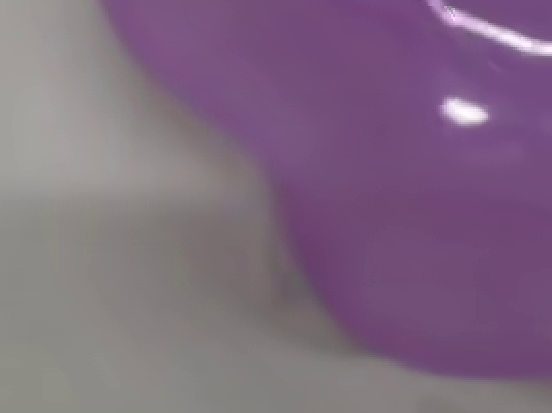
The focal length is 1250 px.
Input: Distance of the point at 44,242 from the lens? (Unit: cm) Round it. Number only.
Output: 28
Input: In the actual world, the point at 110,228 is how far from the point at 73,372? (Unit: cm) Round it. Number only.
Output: 3
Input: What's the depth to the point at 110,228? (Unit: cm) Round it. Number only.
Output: 29
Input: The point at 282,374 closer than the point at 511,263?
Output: no
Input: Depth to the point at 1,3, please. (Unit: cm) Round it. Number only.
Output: 28
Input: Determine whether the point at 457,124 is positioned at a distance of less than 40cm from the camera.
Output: yes
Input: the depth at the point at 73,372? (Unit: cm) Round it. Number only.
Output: 28
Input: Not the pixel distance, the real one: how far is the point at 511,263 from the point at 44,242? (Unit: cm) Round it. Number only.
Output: 10
